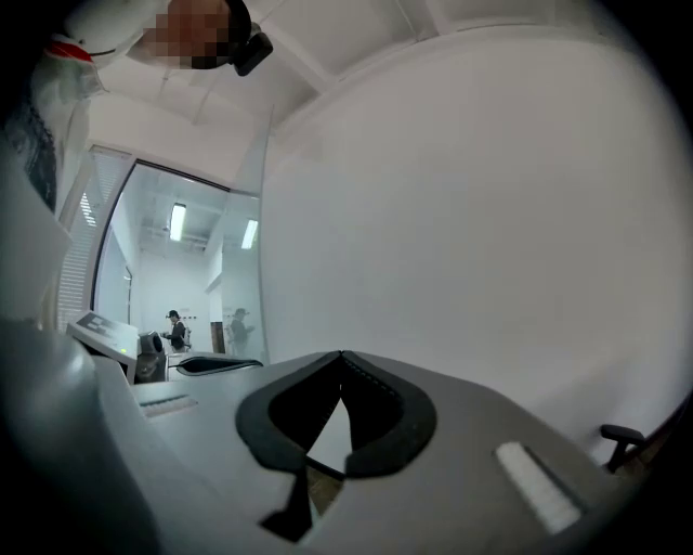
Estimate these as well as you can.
Looking at this photo, what's the depth of the spot at (216,204)? Use metres. Answer in JSON.
Answer: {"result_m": 2.48}
